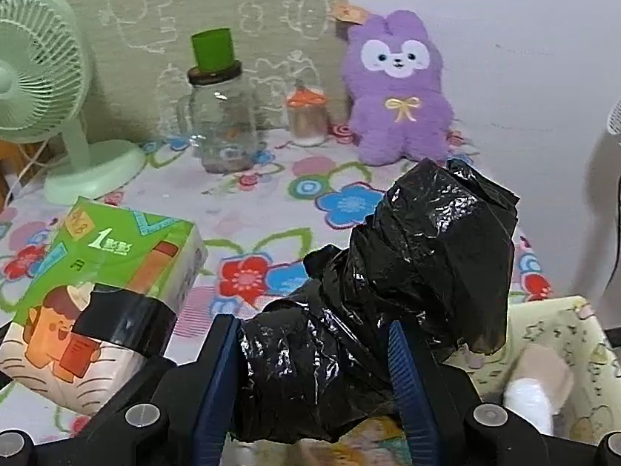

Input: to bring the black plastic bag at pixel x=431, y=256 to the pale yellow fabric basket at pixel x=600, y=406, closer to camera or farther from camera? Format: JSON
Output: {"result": "farther"}
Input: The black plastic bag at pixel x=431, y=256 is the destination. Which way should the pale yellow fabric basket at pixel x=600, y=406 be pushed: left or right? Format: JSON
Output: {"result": "left"}
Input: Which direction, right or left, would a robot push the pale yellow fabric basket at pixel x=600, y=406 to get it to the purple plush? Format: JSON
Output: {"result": "left"}
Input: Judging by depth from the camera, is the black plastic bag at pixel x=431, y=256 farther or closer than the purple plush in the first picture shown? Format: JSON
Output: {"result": "closer"}
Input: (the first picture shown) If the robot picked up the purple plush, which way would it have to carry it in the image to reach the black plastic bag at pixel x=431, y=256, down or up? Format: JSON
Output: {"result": "down"}
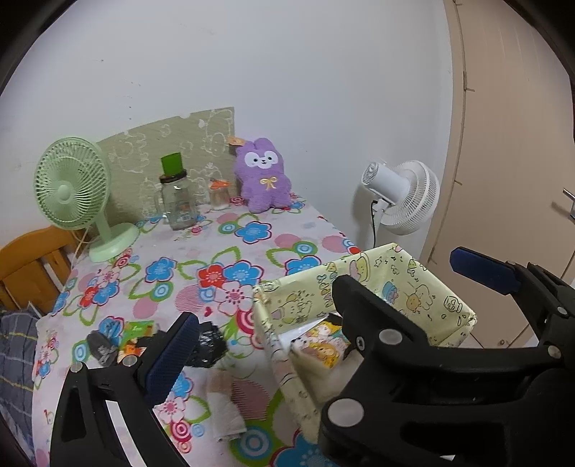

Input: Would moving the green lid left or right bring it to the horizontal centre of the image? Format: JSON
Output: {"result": "right"}
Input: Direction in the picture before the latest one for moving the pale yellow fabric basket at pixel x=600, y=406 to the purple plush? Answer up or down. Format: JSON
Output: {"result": "up"}
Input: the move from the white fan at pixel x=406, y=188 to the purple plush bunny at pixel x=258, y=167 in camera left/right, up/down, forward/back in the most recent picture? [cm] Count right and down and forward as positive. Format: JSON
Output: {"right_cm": -48.1, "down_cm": -0.1, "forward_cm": -12.2}
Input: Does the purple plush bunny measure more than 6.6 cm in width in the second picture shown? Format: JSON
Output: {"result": true}
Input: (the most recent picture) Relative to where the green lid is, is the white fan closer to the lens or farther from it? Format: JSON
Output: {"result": "farther"}
